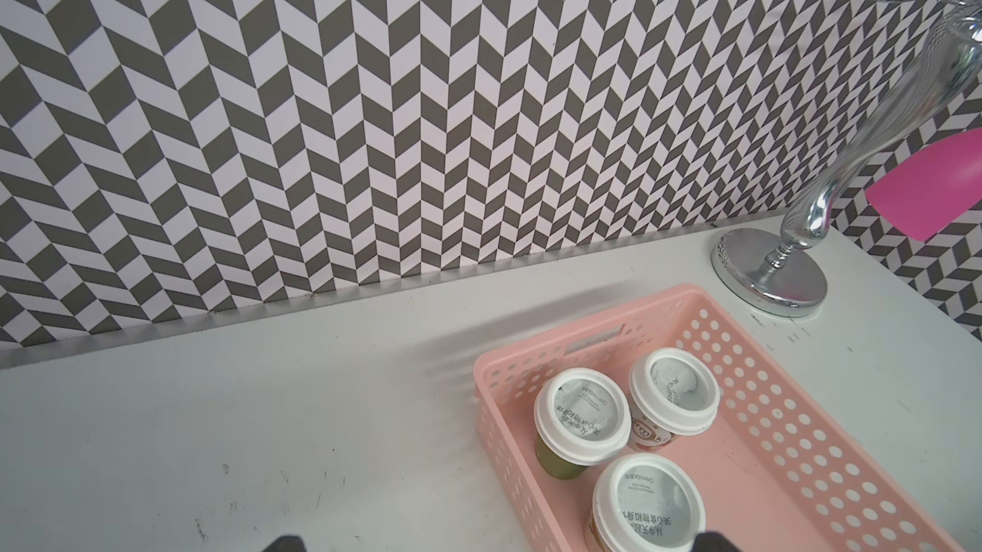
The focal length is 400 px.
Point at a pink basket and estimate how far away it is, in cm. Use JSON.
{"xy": [805, 503], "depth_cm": 35.1}
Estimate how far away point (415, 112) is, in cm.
36.0
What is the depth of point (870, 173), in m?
0.710
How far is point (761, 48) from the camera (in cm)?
44.9
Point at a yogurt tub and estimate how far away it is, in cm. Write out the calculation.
Location: (582, 413)
Opposite edges: (581, 368), (584, 468)
Size in the image = sqrt((584 - 581)^2 + (468 - 368)^2) = 100 px
Real size ≈ 7.2 cm
Depth = focal length * real size / size in the image = 400 * 7.2 / 100 = 28.8 cm
